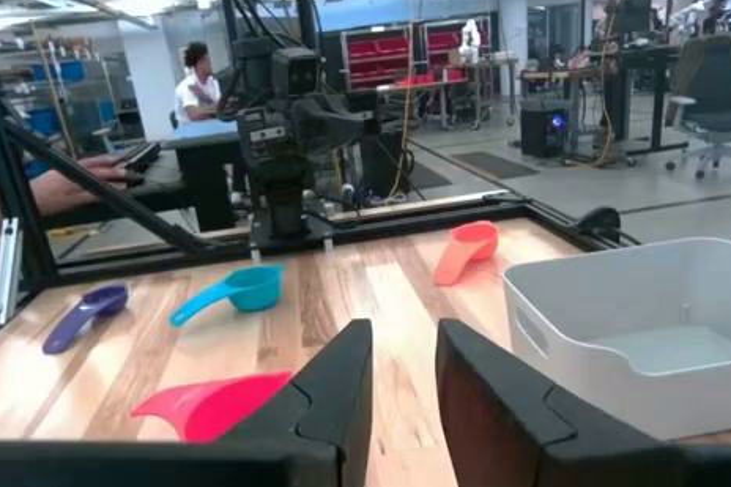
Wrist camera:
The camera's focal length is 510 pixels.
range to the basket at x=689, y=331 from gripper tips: 433 millimetres
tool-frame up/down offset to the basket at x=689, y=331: down by 160 millimetres
